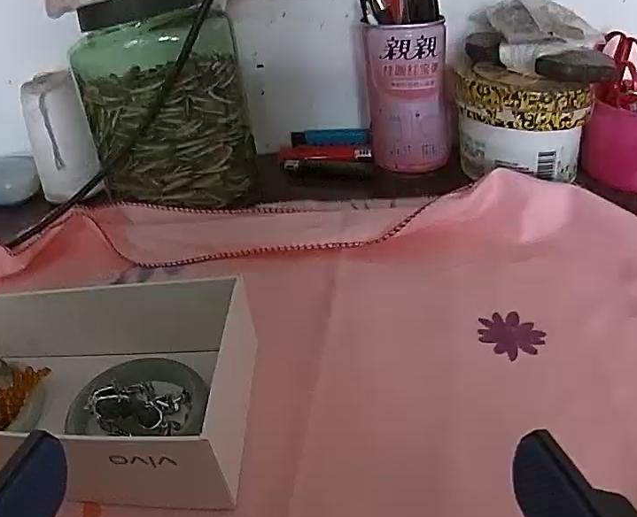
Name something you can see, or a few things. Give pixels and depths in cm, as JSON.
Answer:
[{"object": "pink pen cup", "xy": [403, 96], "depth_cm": 38.0}, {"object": "green jar", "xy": [174, 109], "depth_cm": 32.4}, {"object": "white box", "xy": [151, 466], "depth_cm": 18.1}]

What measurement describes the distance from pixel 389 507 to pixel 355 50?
1.175ft

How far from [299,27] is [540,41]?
198 millimetres

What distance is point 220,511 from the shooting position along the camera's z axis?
0.195 metres

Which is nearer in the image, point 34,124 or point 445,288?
point 445,288

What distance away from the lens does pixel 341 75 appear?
1.455ft

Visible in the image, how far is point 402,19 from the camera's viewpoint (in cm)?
36.4

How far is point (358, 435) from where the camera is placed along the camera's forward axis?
0.720 feet

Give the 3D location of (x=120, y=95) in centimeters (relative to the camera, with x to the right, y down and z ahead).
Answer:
(-12.6, -10.6, 32.2)

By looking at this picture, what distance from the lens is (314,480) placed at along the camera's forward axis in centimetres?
20.3

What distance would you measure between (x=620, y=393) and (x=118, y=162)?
1.066 feet

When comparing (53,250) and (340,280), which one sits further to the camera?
(53,250)

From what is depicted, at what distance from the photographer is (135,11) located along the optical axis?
297 mm

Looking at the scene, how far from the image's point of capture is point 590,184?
1.238 feet

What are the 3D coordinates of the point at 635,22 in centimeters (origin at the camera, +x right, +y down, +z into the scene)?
(26.8, -20.0, 37.1)

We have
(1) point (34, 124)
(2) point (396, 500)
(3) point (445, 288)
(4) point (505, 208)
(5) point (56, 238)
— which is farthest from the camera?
(1) point (34, 124)

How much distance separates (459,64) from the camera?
1.226 ft

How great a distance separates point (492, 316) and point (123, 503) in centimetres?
19.8
